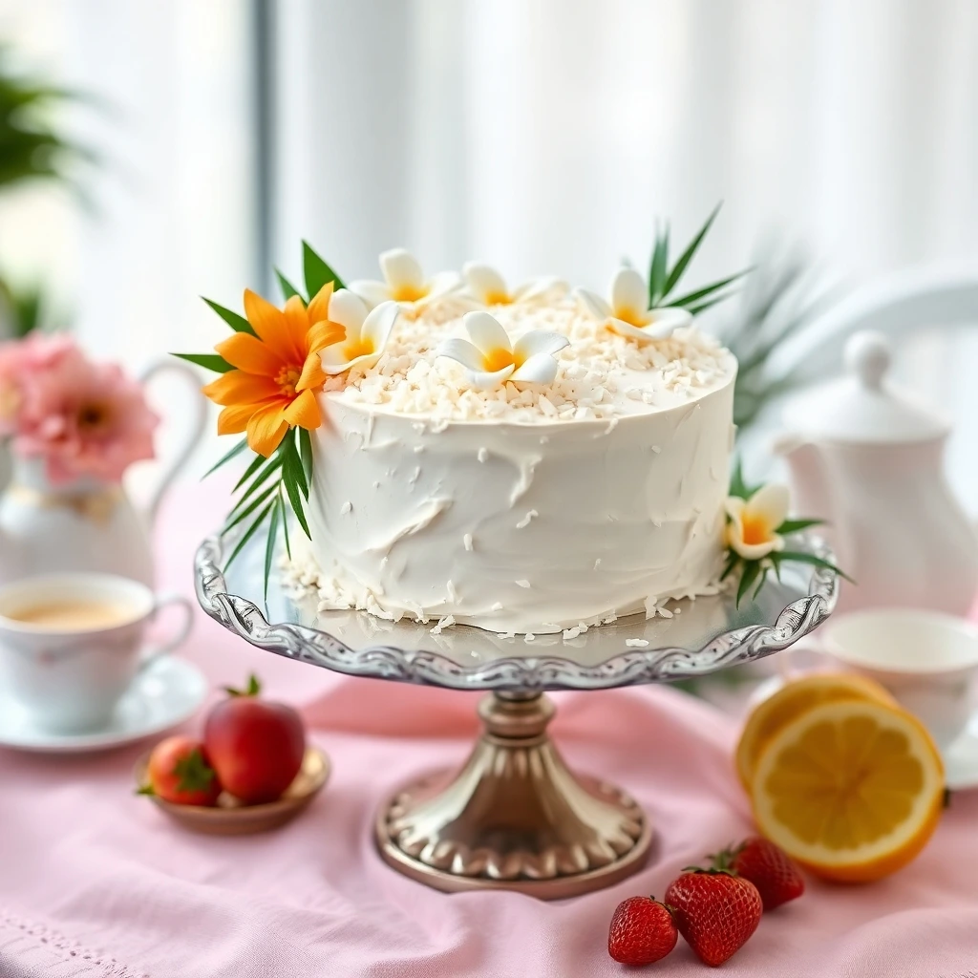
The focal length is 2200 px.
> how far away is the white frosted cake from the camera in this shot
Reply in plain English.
The camera depth at the white frosted cake is 92 cm.
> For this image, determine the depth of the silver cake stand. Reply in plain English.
The photo places the silver cake stand at a depth of 102 cm.
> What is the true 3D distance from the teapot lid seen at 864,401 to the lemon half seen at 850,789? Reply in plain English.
The vector from the teapot lid seen at 864,401 to the lemon half seen at 850,789 has a length of 22 cm.
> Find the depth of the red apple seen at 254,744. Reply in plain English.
Looking through the camera, the red apple seen at 254,744 is about 102 cm away.
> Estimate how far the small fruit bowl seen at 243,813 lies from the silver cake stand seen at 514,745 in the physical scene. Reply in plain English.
The direct distance between the silver cake stand seen at 514,745 and the small fruit bowl seen at 243,813 works out to 13 cm.
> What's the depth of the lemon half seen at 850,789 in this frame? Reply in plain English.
The distance between the camera and the lemon half seen at 850,789 comes out to 100 cm.
